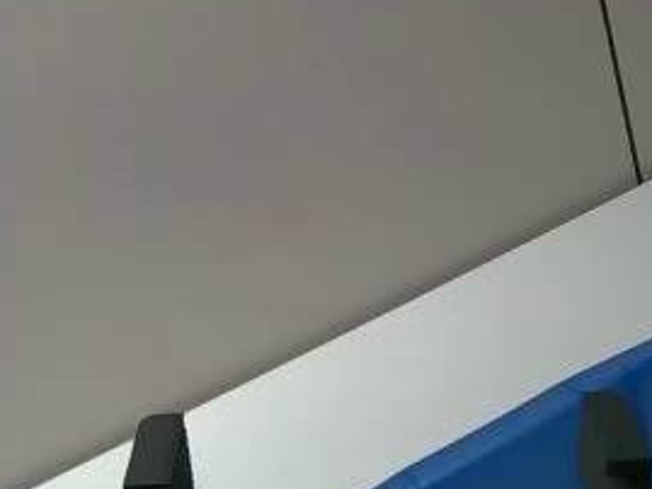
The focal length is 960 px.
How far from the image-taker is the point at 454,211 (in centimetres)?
62.9

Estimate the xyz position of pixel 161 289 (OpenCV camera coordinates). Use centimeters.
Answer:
(-9.6, 2.5, 56.7)

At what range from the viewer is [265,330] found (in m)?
0.601

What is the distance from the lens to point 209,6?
527 mm

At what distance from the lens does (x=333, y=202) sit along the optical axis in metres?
0.593

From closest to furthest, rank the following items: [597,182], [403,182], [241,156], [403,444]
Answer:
[403,444] → [241,156] → [403,182] → [597,182]

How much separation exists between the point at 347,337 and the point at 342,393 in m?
0.057

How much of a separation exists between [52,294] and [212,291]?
0.305ft

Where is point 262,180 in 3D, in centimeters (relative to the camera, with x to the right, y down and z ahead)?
(-3.7, -3.9, 57.1)

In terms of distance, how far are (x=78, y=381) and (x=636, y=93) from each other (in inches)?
16.28

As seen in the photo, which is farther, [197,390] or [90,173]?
[197,390]

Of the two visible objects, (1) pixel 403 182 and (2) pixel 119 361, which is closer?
(2) pixel 119 361

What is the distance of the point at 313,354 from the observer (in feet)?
1.973

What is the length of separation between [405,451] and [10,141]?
262 millimetres

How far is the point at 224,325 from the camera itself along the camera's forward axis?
23.23 inches

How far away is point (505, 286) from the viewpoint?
607 millimetres

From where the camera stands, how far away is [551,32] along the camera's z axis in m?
0.618

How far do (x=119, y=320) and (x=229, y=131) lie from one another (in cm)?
12.6

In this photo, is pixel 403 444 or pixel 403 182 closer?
pixel 403 444

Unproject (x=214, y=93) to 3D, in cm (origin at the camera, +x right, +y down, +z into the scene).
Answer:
(-6.4, -8.7, 54.4)

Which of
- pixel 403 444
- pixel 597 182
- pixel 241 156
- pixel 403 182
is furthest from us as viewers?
pixel 597 182

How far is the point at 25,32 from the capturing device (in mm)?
495

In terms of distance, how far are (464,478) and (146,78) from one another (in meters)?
0.282
